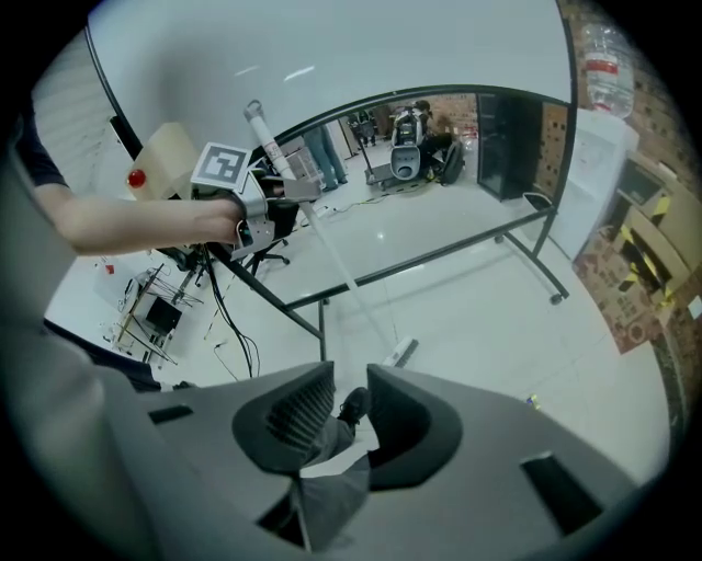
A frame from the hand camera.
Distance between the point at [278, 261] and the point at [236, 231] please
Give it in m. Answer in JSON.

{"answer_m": 1.6}

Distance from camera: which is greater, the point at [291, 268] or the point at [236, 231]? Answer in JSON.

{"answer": "point at [291, 268]"}

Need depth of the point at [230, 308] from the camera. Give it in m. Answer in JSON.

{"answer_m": 1.5}

